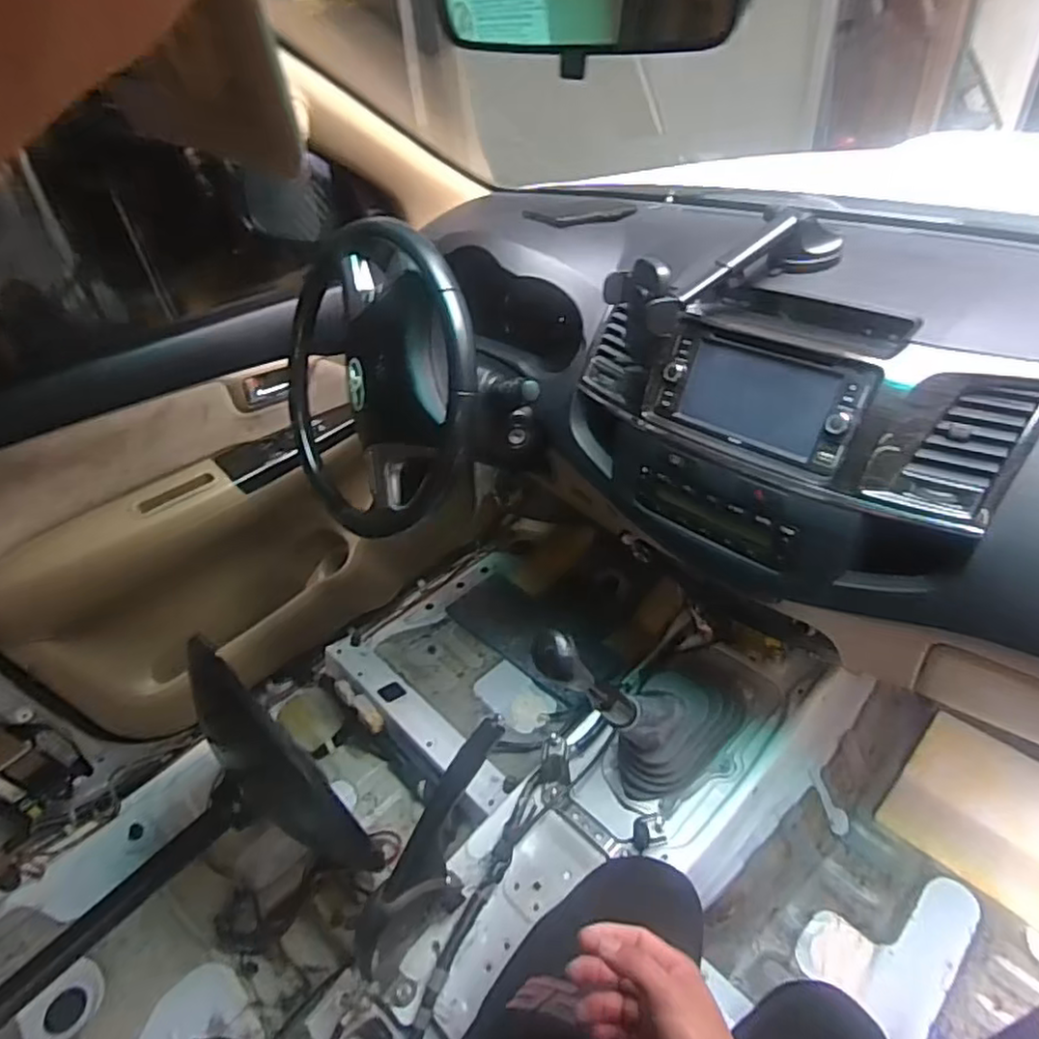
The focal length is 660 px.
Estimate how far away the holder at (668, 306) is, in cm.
66.4
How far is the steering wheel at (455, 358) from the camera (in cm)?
84.9
